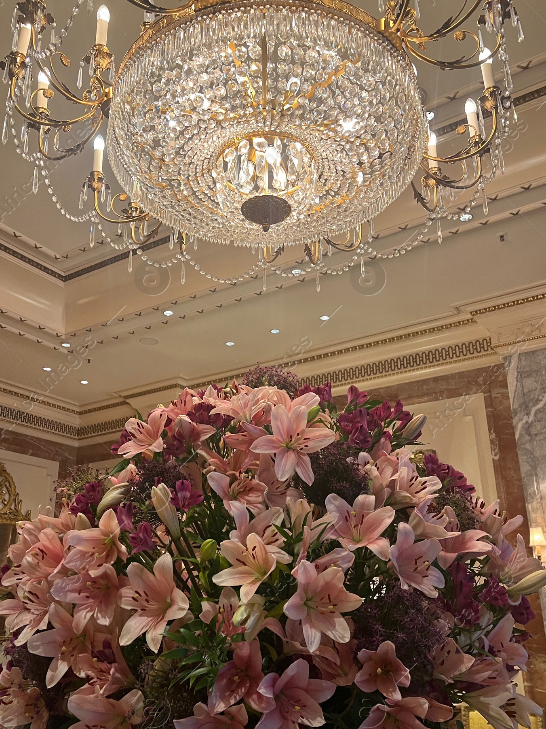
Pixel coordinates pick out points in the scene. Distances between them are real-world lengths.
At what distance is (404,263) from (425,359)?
1.39 m

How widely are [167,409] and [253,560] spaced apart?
11.4 inches

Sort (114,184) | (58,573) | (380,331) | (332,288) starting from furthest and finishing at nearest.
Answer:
(380,331)
(332,288)
(114,184)
(58,573)

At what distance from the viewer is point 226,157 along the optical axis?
1.92m

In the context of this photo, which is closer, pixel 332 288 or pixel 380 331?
pixel 332 288

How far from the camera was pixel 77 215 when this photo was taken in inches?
174

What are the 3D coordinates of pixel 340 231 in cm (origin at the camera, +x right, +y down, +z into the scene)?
(25, -49, 229)

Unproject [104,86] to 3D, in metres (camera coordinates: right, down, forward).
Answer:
(-0.57, -0.95, 2.13)

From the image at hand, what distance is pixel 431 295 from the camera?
16.7 feet

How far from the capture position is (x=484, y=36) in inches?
126

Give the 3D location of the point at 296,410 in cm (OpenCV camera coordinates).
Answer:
(3, 5, 68)

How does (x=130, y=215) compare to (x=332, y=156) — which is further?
(x=130, y=215)

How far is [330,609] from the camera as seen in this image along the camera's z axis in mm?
537

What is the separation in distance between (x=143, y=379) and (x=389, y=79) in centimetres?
539

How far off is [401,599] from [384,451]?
8.1 inches

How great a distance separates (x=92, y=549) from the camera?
1.99ft

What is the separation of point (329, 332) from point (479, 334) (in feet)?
4.31

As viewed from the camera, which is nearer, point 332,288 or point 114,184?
point 114,184

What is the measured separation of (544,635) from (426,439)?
5.85 feet

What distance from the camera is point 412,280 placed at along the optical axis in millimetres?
4834

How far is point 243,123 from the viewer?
175cm

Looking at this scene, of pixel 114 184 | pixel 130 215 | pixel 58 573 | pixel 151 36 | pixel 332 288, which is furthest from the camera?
pixel 332 288

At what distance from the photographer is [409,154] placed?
1.97m
